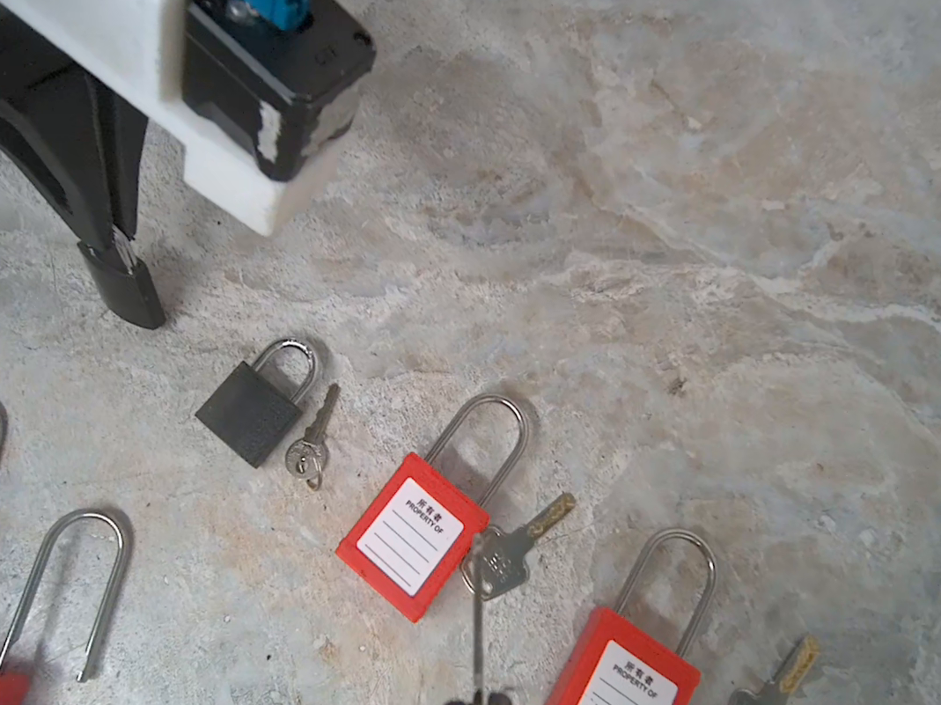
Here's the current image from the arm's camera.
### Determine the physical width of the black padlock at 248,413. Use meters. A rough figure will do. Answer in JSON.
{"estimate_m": 0.03}

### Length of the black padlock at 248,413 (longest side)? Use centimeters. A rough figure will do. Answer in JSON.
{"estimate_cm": 5}

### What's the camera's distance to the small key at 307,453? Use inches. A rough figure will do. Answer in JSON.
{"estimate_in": 10}

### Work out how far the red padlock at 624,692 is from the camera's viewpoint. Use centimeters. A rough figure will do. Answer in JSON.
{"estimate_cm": 21}

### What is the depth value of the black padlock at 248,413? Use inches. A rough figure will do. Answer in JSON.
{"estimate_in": 9}

